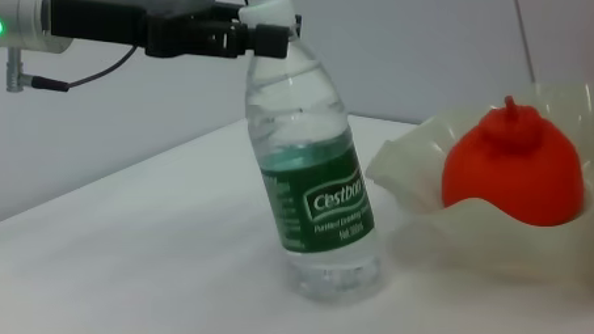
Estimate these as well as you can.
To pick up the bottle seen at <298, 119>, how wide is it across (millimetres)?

55 mm

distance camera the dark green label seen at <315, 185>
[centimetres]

45.2 cm

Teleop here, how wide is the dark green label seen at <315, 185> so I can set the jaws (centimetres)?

5.5 cm

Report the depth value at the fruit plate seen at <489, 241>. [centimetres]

43.8 cm

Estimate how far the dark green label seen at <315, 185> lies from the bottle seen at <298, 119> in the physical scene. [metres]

0.039 m

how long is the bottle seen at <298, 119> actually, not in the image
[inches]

7.2 in

